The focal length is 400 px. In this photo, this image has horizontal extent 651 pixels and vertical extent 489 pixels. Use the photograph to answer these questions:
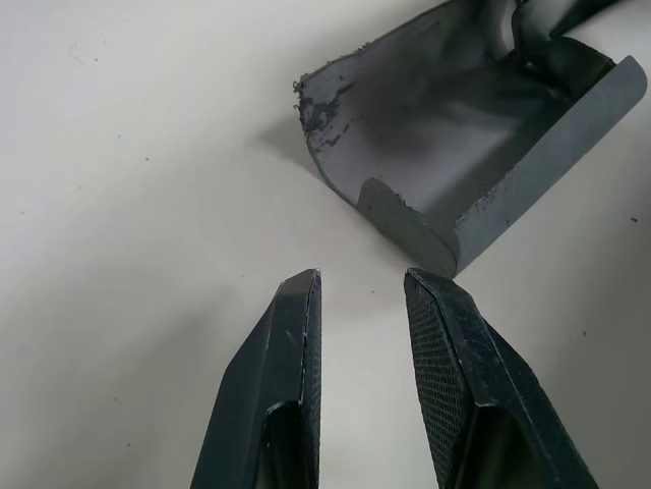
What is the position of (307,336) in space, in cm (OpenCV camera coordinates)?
(-0.3, 1.6, 7.1)

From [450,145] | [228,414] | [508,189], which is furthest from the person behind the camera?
[450,145]

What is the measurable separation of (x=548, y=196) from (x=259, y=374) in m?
0.180

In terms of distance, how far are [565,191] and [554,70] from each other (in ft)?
0.254

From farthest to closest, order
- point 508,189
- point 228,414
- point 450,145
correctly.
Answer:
point 450,145, point 508,189, point 228,414

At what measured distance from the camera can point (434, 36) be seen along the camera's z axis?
21.0 centimetres

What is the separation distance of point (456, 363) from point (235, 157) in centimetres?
16.8

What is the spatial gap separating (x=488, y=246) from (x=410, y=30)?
116mm

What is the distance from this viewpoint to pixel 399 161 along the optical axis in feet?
0.660

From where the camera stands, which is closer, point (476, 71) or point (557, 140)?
point (557, 140)

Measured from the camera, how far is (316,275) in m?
0.096

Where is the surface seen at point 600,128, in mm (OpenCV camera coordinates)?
(127, -55, 184)

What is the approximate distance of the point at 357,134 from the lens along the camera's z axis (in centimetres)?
20.5

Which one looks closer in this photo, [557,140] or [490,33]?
[557,140]

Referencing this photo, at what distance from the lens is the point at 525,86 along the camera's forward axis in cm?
22.5

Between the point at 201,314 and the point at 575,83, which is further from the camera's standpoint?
the point at 575,83

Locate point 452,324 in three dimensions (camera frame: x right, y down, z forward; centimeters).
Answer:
(2.2, 1.4, 7.1)

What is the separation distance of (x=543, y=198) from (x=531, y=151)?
0.043m

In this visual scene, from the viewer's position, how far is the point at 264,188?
19.5cm

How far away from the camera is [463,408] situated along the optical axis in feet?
0.196

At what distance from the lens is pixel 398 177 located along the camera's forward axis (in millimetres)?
197

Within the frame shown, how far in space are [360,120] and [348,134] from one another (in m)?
0.010

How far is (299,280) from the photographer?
9.0 cm
